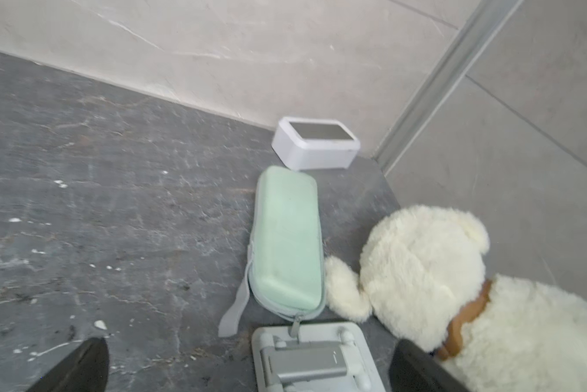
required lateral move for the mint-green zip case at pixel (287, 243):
Right
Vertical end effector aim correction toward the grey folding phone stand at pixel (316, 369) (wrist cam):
Down
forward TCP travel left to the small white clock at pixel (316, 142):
34 cm
